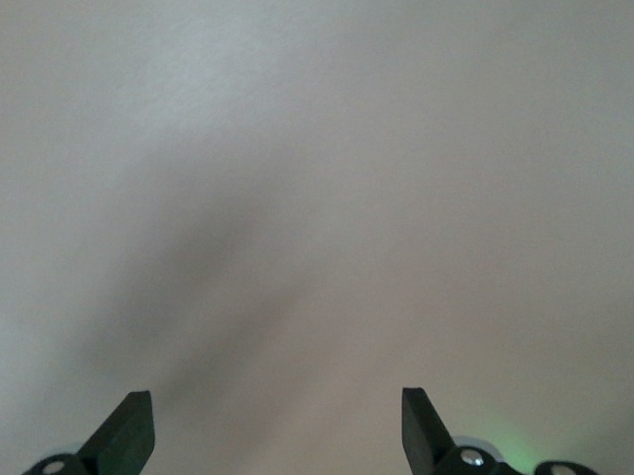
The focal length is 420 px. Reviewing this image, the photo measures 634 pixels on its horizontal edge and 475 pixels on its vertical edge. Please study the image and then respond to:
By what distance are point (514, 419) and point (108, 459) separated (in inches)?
23.07

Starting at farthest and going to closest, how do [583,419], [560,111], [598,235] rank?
[583,419], [598,235], [560,111]

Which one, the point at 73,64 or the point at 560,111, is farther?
the point at 560,111

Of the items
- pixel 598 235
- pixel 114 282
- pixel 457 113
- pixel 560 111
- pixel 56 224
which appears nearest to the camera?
pixel 56 224

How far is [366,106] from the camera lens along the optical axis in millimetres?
420

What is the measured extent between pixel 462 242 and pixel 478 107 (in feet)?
0.486

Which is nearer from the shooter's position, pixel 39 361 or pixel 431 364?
pixel 39 361

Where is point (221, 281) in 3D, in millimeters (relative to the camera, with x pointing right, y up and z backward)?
(-95, -44, -420)

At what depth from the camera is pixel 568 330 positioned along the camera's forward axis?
557 millimetres

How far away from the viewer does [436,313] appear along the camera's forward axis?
49.6cm

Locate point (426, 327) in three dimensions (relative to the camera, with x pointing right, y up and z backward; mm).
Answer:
(129, -105, -497)

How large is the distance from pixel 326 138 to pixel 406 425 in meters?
0.317

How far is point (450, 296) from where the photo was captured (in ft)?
1.627

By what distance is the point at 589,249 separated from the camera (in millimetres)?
535

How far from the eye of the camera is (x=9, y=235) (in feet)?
1.183

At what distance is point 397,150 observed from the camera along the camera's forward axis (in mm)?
438

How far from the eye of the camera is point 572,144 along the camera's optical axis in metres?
0.493

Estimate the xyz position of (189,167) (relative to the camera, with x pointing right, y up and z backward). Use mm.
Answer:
(-118, 65, -389)

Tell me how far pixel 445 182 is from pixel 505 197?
8.1cm

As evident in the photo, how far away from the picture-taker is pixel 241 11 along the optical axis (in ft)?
1.218

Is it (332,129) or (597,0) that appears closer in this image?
(332,129)

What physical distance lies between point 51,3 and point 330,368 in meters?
0.430

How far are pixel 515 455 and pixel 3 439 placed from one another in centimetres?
61.6
